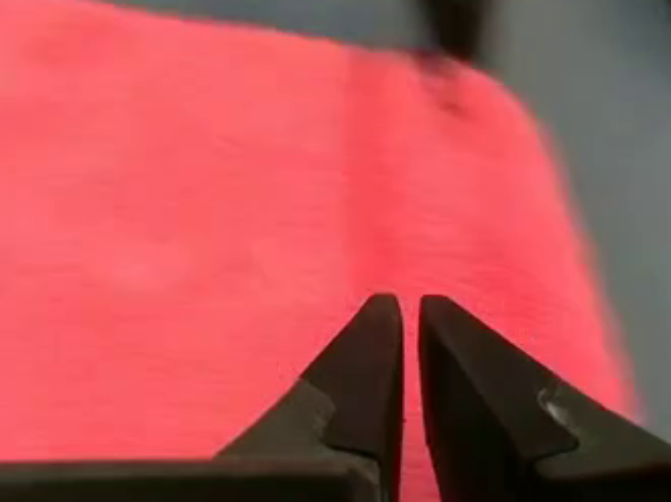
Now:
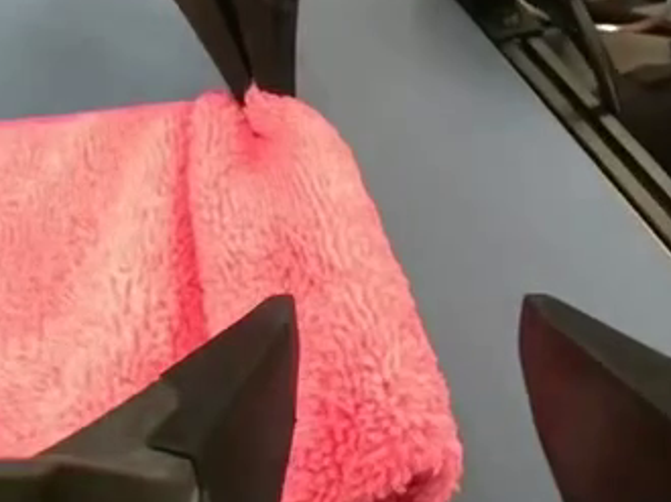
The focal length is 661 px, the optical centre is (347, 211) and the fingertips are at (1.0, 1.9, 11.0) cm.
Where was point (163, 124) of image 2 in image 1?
[347, 71]
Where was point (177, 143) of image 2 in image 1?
[362, 96]
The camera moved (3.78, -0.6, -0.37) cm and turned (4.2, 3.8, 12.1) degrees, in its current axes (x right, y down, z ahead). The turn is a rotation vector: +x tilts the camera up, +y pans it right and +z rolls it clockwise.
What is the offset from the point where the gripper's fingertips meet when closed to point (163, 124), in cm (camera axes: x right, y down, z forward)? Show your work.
Same point in image 1: (347, 71)
Lens distortion: small
Without the rotation = (347, 71) rotated by (-4.2, -3.8, -12.1) degrees = (280, 128)
Parallax in x = 280 - 163 = 117 px
Pixels from centre = 280 - 347 = -67 px
Depth = (focal length * move right - pixels from centre * move ahead) / parallax = (661 * 3.78 - (-67) * (-0.37)) / 117 = (2498.58 - 24.79) / 117 = 2473.79 / 117 = 21.1 cm
Right of the camera = (x - centre x) * depth / focal length = (163 - 347) * 21.1 / 661 = -5.9 cm
Down from the camera = (y - centre y) * depth / focal length = (124 - 211) * 21.1 / 661 = -2.8 cm
Offset = (right, down, depth) - fingertips = (-5.9, -2.8, 21.1) - (1.0, 1.9, 11.0) = (-6.9, -4.7, 10.1) cm
Between the fingers? no
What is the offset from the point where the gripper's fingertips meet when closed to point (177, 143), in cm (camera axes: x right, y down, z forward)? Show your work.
Same point in image 1: (362, 96)
Lens distortion: small
Without the rotation = (362, 96) rotated by (-4.2, -3.8, -12.1) degrees = (299, 149)
Parallax in x = 299 - 177 = 122 px
Pixels from centre = 299 - 347 = -48 px
Depth = (focal length * move right - pixels from centre * move ahead) / parallax = (661 * 3.78 - (-48) * (-0.37)) / 122 = (2498.58 - 17.76) / 122 = 2480.82 / 122 = 20.3 cm
Right of the camera = (x - centre x) * depth / focal length = (177 - 347) * 20.3 / 661 = -5.2 cm
Down from the camera = (y - centre y) * depth / focal length = (143 - 211) * 20.3 / 661 = -2.1 cm
Offset = (right, down, depth) - fingertips = (-5.2, -2.1, 20.3) - (1.0, 1.9, 11.0) = (-6.2, -4.0, 9.3) cm
Between the fingers? no
